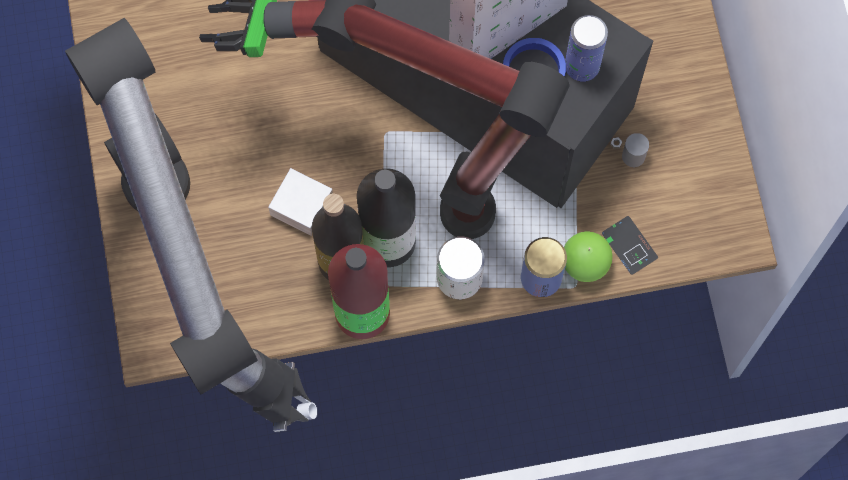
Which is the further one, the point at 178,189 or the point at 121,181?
the point at 121,181

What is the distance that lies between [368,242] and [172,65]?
483 millimetres

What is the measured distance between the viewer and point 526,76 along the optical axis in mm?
2545

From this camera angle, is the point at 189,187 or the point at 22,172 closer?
the point at 189,187

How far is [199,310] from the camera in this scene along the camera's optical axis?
8.551ft

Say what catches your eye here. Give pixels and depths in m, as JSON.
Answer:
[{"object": "card", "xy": [630, 245], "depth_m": 3.138}]

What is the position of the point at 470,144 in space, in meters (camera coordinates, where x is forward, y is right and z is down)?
(3.155, 0.075, -0.155)

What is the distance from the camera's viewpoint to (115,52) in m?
2.54

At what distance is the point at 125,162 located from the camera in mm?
2582

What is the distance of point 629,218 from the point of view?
10.340 feet

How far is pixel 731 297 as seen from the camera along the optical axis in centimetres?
375.3

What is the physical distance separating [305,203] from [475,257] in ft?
0.98

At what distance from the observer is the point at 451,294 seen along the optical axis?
10.129 ft

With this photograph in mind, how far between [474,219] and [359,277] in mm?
330

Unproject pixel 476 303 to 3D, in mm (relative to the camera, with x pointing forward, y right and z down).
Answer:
(3111, 84, 101)

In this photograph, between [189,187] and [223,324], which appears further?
[189,187]

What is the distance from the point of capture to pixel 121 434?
3.88m

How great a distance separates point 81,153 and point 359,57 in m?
1.11
